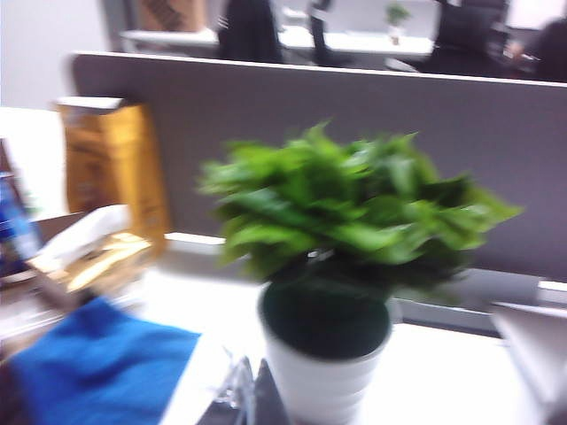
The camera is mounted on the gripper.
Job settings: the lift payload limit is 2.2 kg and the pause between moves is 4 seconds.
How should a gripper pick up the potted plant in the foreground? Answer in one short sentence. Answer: Grip the pot gently by its sides, keep it upright and avoid crushing the leaves.
How far does the camera sit from the white plant pot at pixel column 322, row 376? Answer: Seen from the camera, the white plant pot at pixel column 322, row 376 lies at a depth of 390 mm.
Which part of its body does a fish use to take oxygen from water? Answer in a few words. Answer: Its gills
How far into the scene is the point at column 482, row 217, counting from the camera? Answer: The camera sees the point at column 482, row 217 at a depth of 315 mm.
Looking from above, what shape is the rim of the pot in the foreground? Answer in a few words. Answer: Round, like a circle
So how far away from us is the point at column 515, row 358 in this picture? Answer: The point at column 515, row 358 lies at roughly 559 mm from the camera.
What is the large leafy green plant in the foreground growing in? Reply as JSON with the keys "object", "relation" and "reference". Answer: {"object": "green plant", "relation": "in", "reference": "pot"}
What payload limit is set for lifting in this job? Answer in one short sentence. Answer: The lift payload limit is 2.2 kg.
